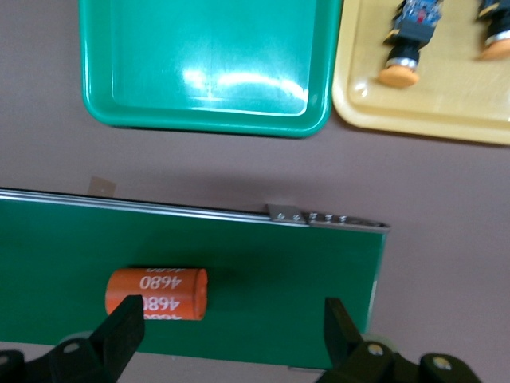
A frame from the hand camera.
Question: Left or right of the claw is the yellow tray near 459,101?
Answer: right

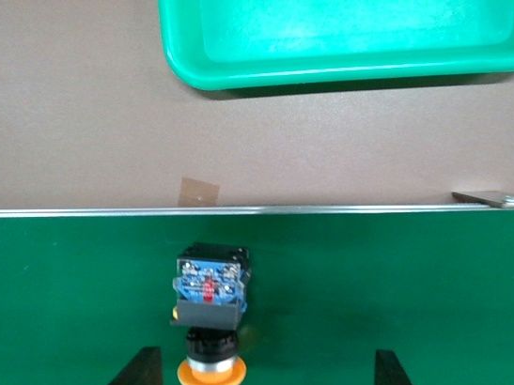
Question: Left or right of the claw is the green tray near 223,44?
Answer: left

